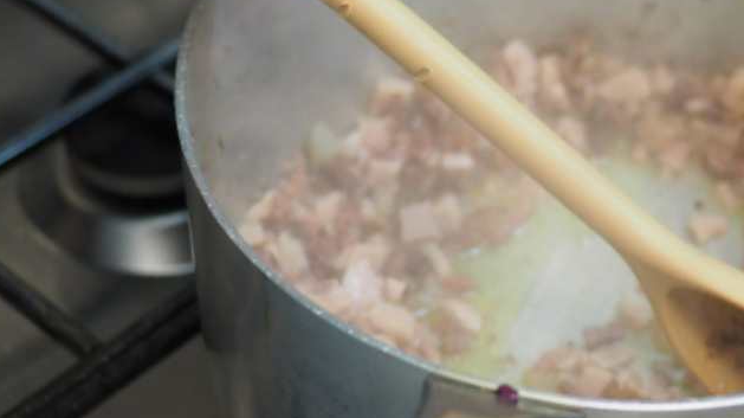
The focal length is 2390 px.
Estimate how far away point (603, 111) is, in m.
0.824
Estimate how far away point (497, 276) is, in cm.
77.4
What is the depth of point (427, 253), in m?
0.774
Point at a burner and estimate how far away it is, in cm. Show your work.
Pixel: (115, 187)
Edges: (96, 77), (130, 274)
Apparent size = √((130 − 96)² + (274 − 77)²) = 200 px
Real size ≈ 6.2 cm
Depth = focal length × real size / apparent size = 2390 × 6.2 / 200 = 74.1 cm
